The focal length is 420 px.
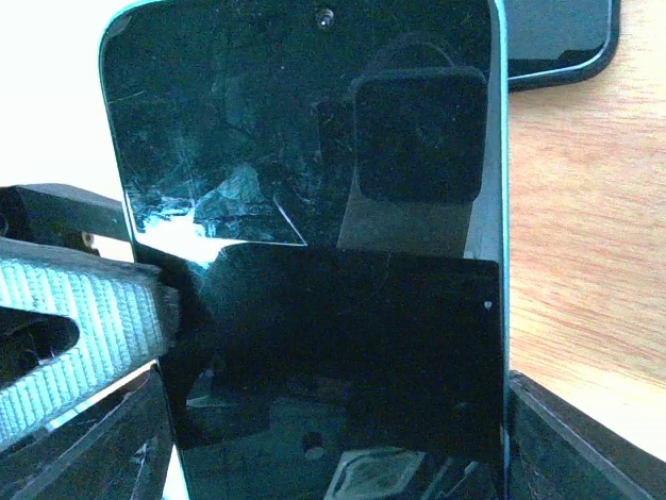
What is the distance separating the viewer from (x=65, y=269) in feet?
0.237

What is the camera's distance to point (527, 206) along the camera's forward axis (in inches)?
6.77

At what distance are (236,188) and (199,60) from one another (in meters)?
0.023

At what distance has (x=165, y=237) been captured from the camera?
0.079m

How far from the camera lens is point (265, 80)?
0.232 ft

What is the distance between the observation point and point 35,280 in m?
0.072

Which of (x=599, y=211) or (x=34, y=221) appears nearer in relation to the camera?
(x=34, y=221)

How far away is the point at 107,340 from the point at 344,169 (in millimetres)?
52

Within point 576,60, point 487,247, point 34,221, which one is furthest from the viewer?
point 576,60

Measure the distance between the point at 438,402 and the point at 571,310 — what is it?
108 millimetres

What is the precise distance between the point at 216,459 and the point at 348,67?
83mm

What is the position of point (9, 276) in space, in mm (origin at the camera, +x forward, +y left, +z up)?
(71, 56, -5)

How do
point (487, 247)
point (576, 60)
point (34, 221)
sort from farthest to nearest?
point (576, 60), point (34, 221), point (487, 247)

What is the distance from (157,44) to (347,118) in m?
0.035

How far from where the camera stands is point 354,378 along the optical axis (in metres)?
0.081

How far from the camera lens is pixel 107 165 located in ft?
1.094

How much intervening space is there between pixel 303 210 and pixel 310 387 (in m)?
0.035

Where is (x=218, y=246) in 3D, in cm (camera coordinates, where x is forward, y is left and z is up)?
(7.9, 2.2, 0.1)

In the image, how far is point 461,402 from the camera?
0.080 meters

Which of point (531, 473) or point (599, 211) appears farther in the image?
point (599, 211)

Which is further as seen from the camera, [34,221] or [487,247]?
[34,221]

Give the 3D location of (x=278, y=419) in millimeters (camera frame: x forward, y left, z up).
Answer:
(85, 11, -34)

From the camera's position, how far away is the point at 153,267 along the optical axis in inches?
3.15
